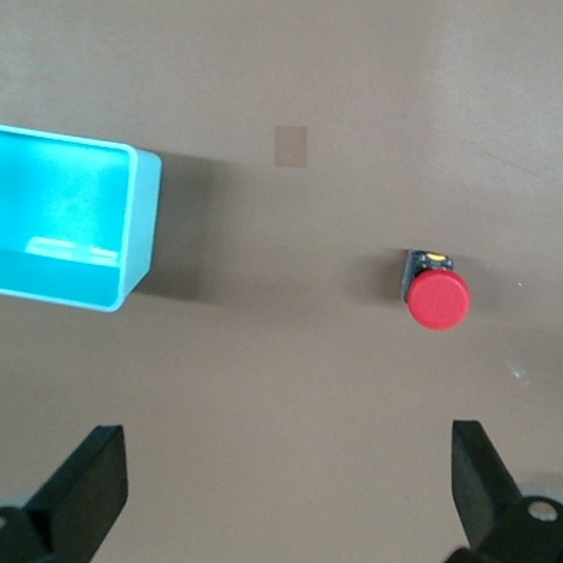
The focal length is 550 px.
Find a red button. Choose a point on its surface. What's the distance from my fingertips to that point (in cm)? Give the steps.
Where the fingertips would meet: pixel (291, 435), depth ≈ 16.4 cm
Red button: pixel (438, 295), depth ≈ 34.1 cm
Ahead = object depth - fingertip depth = 34.1 - 16.4 = 17.7 cm
Right of the fingertips ≈ 7.9 cm
Down from the fingertips ≈ -2.0 cm
Distance = √(ahead² + right² + down²) = √(17.7² + 7.9² + (-2.0)²) = 19.5 cm
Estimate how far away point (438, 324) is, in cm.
34.4
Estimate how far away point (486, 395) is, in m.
0.43
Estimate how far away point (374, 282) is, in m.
0.42
